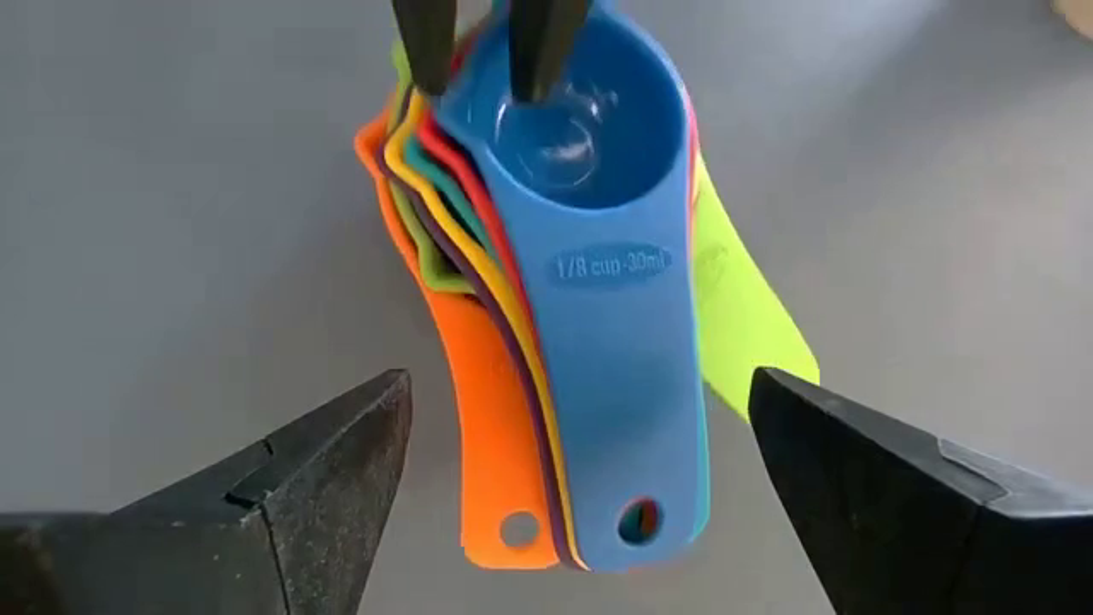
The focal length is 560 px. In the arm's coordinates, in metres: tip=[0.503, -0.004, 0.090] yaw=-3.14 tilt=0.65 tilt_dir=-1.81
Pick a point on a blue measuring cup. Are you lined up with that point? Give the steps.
Blue measuring cup: pixel (583, 156)
Where the gripper would land if it went straight down: (587, 408)
Gap right in the image ≈ -0.001 m
Gap up in the image ≈ 0.057 m
Image right, in the arm's axes = (cos(yaw), sin(yaw)) = (cos(-3.14), sin(-3.14)) = (-1.000, -0.002)
Image up, in the arm's axes = (-sin(yaw), cos(yaw)) = (0.002, -1.000)
Move = gap right * image right + gap up * image up = -0.001 * (-1.000, -0.002) + 0.057 * (0.002, -1.000) = (0.001, -0.057) m
New position = tip + move = (0.503, -0.004) + (0.001, -0.057) = (0.504, -0.061) m
Length of the move = sqrt(0.001^2 + (-0.057)^2) = 0.057 m
Lined up (within 0.02 m)? 0.057 >= 0.02, so no
